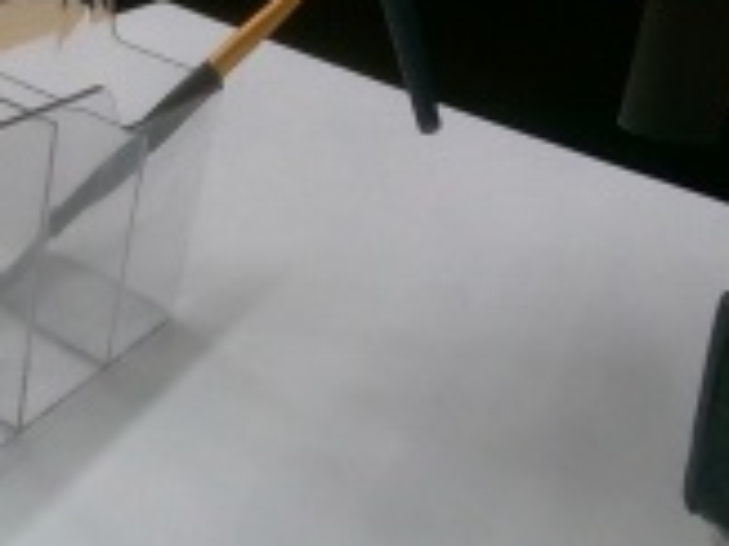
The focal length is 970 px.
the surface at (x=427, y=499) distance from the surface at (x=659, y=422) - 10.7 centimeters.
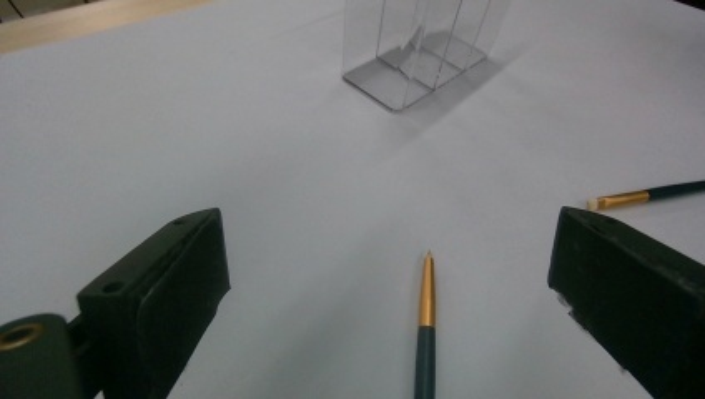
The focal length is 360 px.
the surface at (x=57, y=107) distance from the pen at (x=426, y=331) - 26.0 centimeters.
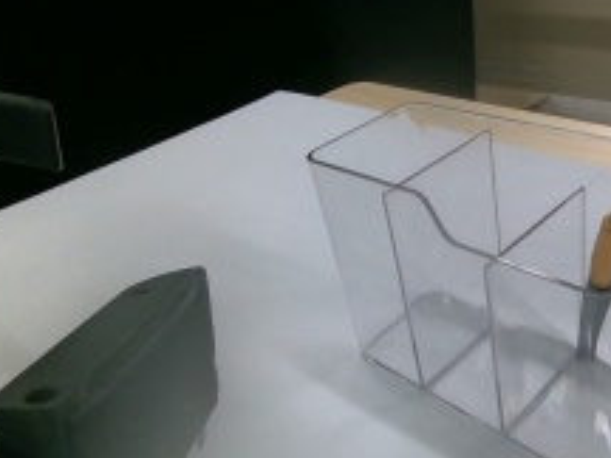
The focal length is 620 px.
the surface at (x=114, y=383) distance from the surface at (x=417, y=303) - 16.5 centimeters.
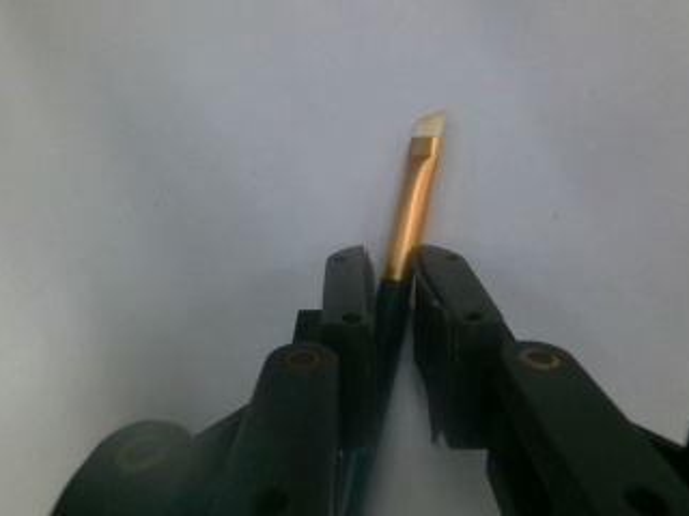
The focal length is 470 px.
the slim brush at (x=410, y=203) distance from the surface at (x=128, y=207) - 7.2 centimeters.
